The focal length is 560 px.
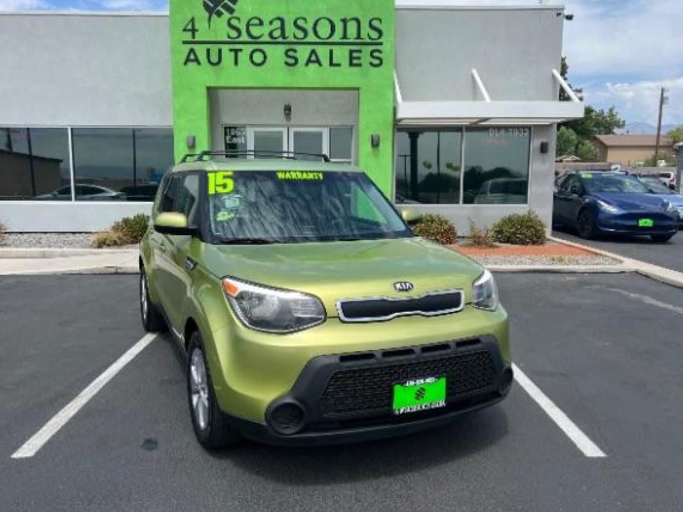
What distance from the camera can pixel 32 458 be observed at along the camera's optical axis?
3.40 meters

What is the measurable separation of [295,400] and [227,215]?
158cm

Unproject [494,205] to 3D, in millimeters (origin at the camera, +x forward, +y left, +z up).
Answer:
(13612, -3707, 1218)

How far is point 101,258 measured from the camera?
10591 millimetres

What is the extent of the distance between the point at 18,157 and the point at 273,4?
7240 millimetres

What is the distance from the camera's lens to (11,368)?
4980 mm

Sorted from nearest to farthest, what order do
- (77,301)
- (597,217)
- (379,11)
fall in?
(77,301) → (379,11) → (597,217)

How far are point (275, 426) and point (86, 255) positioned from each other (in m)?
9.45

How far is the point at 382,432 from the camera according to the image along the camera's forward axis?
3.00 metres

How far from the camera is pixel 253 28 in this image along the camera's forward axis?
11.5m

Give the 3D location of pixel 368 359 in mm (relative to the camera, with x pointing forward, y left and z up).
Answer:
(2917, -140, -539)

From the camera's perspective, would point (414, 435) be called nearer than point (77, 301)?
Yes

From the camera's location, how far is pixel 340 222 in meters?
4.15

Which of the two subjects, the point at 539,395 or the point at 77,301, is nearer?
the point at 539,395

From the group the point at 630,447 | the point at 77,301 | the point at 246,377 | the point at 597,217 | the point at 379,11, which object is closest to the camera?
the point at 246,377

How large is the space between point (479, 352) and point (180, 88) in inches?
400

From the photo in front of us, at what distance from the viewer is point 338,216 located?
4.20m

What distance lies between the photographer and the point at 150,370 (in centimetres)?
492

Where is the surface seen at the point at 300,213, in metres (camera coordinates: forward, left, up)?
(4.10, 0.31, 0.31)

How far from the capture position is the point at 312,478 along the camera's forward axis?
319cm

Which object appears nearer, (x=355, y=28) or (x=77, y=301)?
(x=77, y=301)

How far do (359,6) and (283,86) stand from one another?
2.26 m

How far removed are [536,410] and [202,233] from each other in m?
2.74
